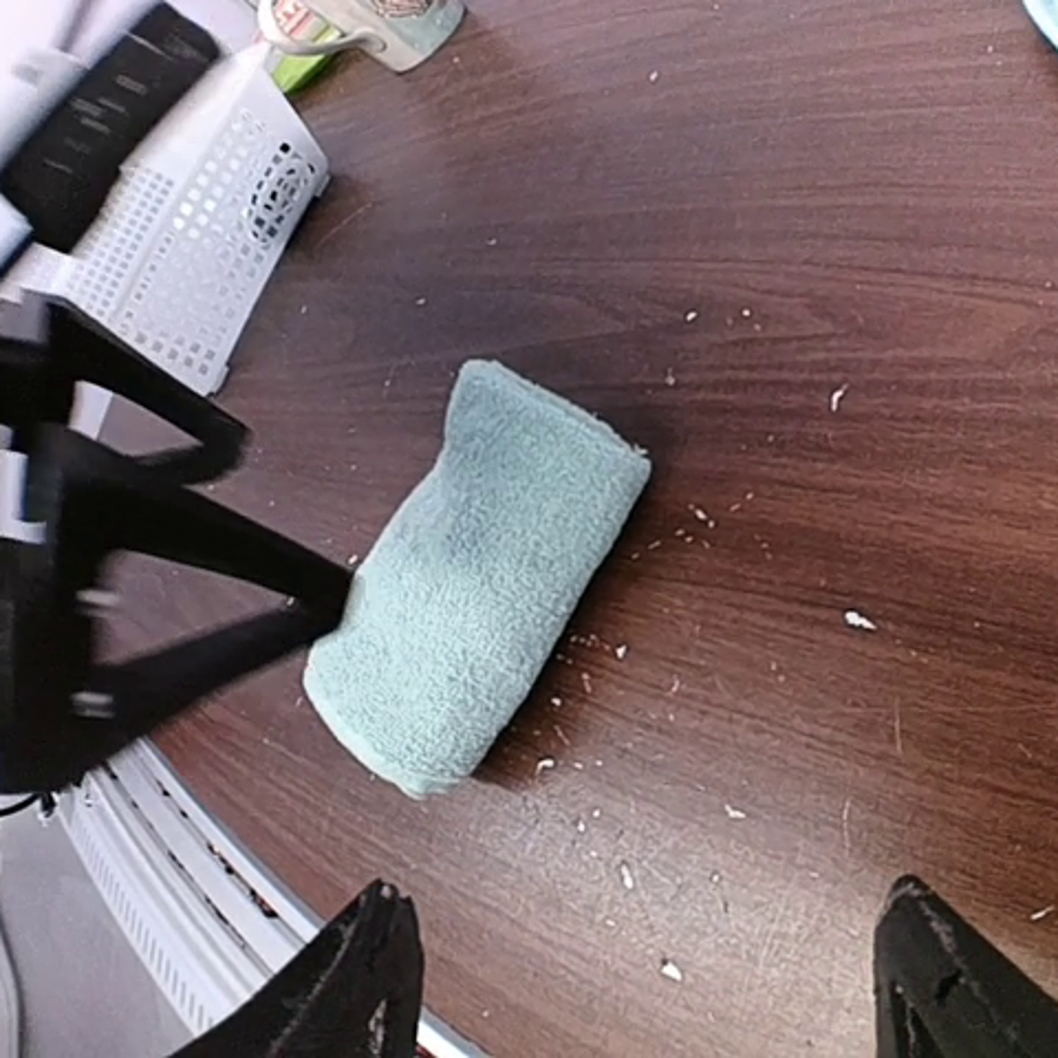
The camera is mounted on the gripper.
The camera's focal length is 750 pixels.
How far does the mint towel near (470, 585) sit from the white basket near (206, 208)? Measure in centimeters. 34.3
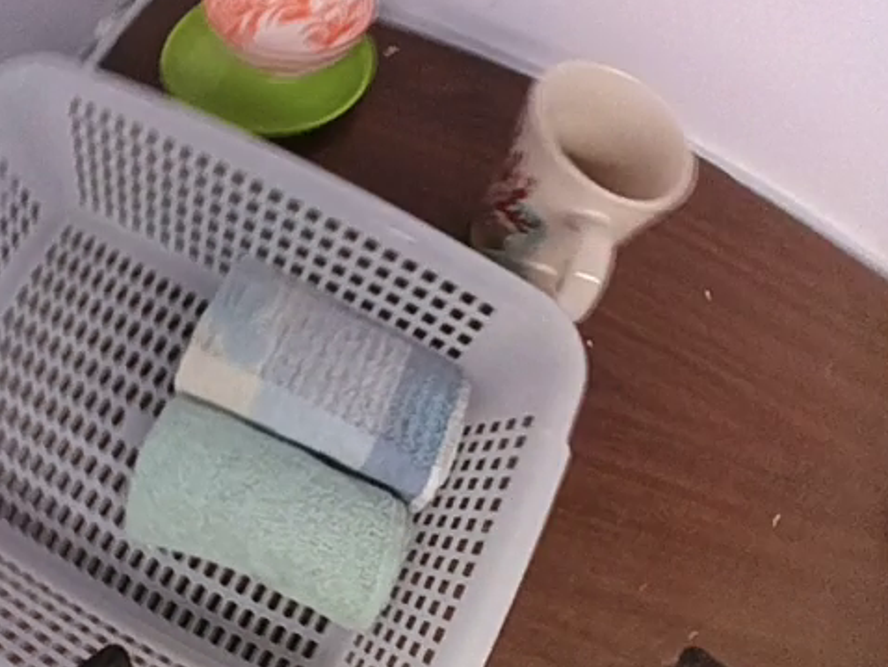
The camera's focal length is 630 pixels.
How far does the blue towel near (281, 355) sit from the mint towel near (227, 495)? Measure in centimeters. 7.0
